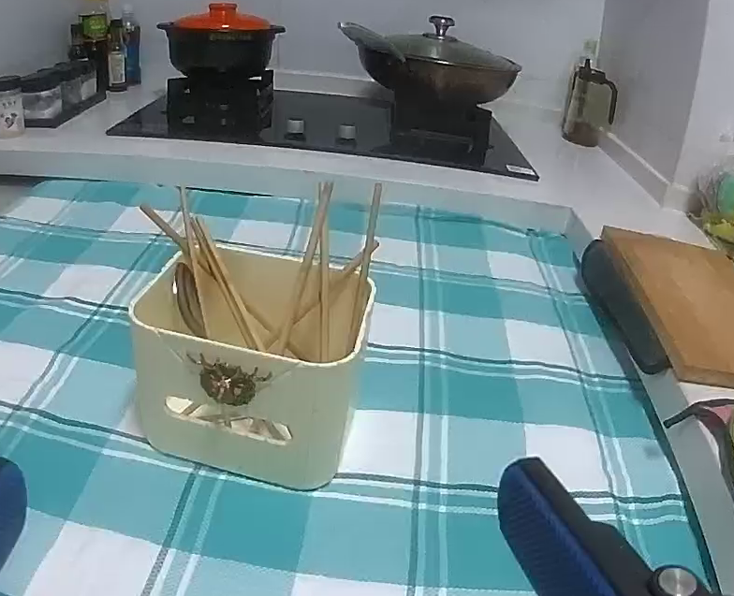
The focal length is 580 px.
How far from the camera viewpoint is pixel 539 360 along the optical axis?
59.2cm

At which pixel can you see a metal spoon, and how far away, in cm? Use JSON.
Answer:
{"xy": [187, 298], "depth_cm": 44.0}

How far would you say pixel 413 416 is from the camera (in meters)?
0.500

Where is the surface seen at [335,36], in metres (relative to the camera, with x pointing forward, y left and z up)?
(1.260, 0.056, 0.616)

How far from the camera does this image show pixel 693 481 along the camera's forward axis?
0.429 m

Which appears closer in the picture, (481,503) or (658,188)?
(481,503)

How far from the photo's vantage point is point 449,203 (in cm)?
85.3

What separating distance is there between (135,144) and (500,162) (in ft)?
2.048

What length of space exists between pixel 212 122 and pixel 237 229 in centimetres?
34.6

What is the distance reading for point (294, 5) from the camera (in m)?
1.220

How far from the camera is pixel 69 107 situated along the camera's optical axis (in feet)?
3.230

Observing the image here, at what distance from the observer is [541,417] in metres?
0.517

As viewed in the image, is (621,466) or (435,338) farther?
(435,338)

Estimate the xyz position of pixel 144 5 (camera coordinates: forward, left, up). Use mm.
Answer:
(1202, 518, 725)

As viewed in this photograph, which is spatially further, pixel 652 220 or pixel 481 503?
pixel 652 220

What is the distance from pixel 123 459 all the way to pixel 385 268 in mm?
410

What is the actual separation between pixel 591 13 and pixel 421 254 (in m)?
0.899

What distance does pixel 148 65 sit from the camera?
1.288 metres

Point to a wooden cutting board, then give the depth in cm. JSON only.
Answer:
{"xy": [704, 305], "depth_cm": 58.6}
